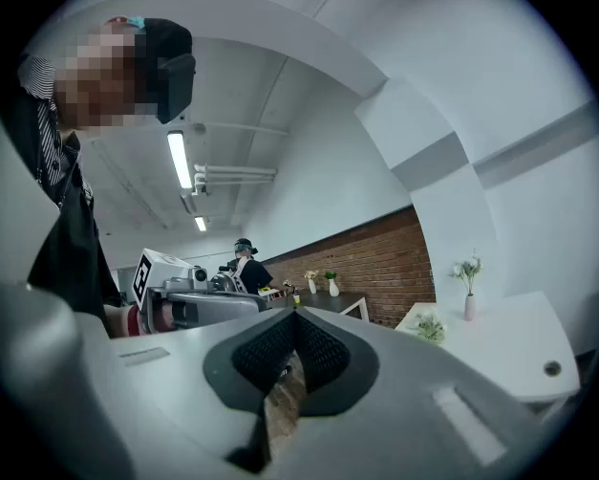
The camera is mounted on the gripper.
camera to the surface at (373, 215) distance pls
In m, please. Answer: 1.06
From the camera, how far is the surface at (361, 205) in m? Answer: 1.14
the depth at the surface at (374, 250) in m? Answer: 1.25
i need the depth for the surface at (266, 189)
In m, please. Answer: 2.85
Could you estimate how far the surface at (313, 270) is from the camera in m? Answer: 2.11
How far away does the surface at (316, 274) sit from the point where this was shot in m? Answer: 1.92
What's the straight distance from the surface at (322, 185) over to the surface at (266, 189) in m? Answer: 1.71
